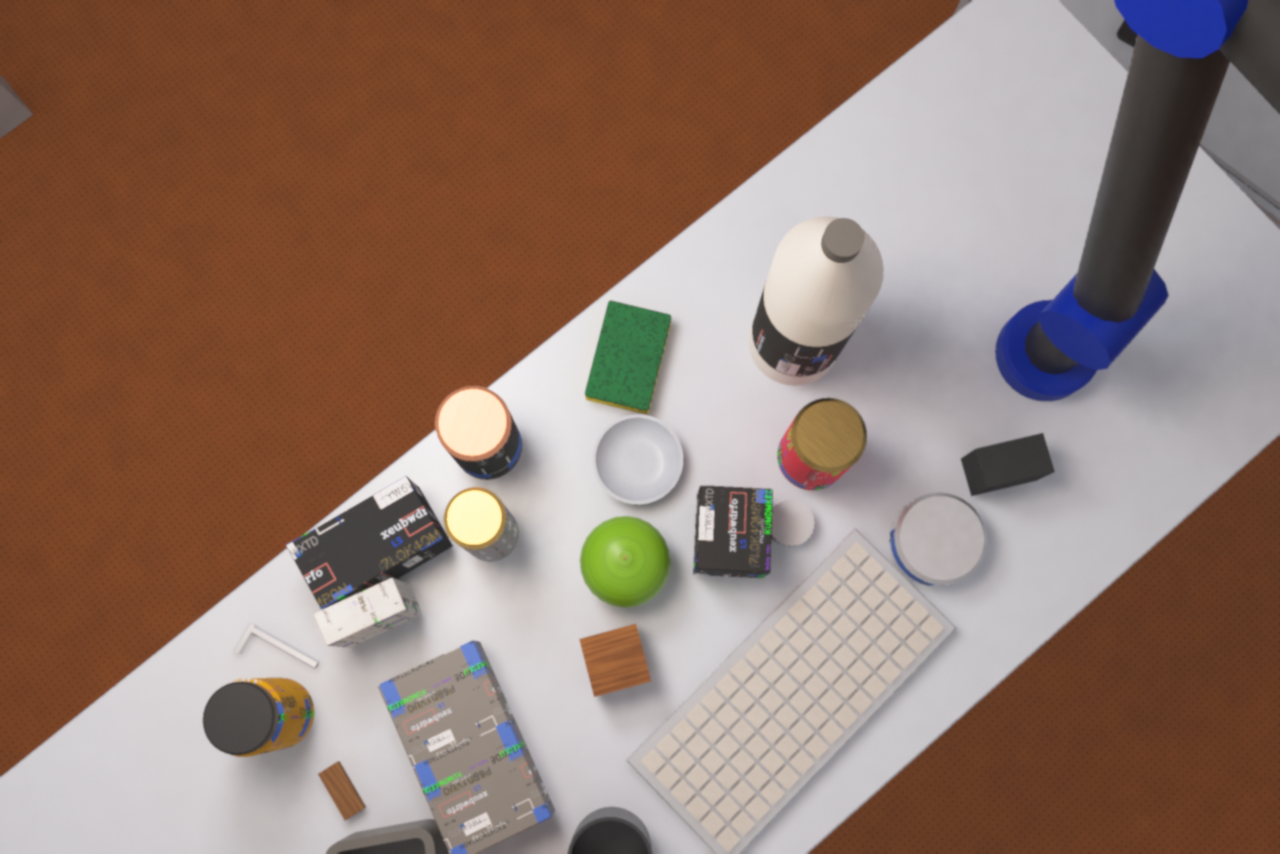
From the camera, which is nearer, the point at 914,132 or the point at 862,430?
the point at 862,430

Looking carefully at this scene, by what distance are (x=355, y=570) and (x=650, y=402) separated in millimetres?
311

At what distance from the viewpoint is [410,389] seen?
2184 mm

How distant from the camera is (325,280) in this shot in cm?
221.8

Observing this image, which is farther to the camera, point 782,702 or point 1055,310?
point 782,702

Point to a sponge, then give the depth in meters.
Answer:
(628, 357), 1.248 meters

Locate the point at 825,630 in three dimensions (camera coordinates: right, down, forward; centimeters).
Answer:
(17.1, 18.7, 121.2)

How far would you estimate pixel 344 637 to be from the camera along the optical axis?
1131mm

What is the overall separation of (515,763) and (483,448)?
0.276 meters

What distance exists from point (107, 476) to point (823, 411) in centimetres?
144.9

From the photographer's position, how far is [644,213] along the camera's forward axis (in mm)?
2242

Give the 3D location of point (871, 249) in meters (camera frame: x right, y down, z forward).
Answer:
(0.180, -0.138, 1.027)

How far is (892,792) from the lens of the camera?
2069 millimetres

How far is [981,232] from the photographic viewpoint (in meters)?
1.298

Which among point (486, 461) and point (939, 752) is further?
point (939, 752)

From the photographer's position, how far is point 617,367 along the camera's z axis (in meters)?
1.246

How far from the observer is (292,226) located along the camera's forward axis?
2235 millimetres

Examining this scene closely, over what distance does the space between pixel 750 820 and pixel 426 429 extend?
3.758ft
